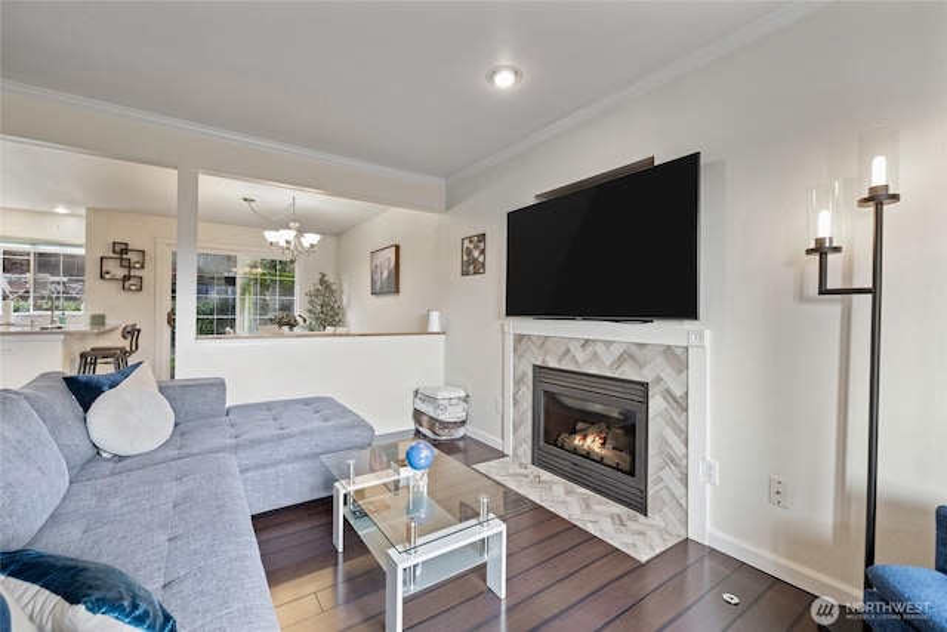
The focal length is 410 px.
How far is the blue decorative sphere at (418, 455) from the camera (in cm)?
174.9
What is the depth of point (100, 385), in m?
1.977
